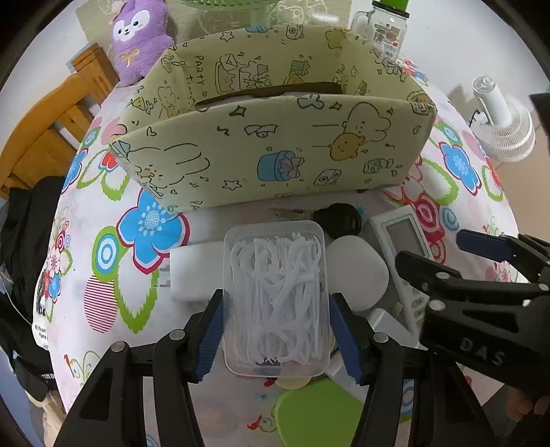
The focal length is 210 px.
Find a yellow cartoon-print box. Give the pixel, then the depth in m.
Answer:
[275, 147], 0.107 m

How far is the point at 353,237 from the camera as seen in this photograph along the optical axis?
146mm

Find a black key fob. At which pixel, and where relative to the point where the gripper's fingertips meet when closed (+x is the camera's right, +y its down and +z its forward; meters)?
(339, 220), offset (0.049, -0.051, 0.031)

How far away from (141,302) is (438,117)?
1.497 ft

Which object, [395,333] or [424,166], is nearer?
[395,333]

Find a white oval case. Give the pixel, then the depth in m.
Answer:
(357, 271), 0.139 m

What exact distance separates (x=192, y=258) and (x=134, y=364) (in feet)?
0.30

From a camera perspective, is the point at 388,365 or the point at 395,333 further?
the point at 395,333

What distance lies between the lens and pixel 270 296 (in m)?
0.11

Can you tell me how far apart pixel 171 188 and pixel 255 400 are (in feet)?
0.55

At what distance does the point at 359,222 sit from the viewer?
162mm

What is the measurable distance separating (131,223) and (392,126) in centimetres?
22.6

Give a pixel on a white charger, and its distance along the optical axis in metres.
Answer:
[193,271], 0.138 metres

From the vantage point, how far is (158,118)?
119 mm

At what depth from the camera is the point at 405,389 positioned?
123 mm

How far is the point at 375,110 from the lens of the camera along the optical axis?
0.275ft

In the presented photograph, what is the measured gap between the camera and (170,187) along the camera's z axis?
0.13 metres

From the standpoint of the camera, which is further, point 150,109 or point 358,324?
point 150,109

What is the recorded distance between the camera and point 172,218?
0.561 ft

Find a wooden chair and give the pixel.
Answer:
(51,120)

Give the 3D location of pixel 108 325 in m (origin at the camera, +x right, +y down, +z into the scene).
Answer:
(-0.161, 0.081, 0.142)

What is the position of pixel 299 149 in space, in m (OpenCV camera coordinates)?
(0.013, -0.051, 0.111)

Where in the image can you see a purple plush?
[141,37]
